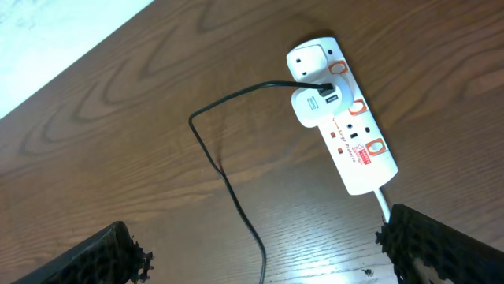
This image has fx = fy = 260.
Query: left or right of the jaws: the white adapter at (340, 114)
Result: right
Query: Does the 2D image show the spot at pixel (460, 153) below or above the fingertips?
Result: above
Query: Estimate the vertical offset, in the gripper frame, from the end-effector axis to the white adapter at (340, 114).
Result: 3.4cm down
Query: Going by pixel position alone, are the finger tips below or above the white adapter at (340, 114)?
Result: below
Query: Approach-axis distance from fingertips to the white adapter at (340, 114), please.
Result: roughly 23.8cm
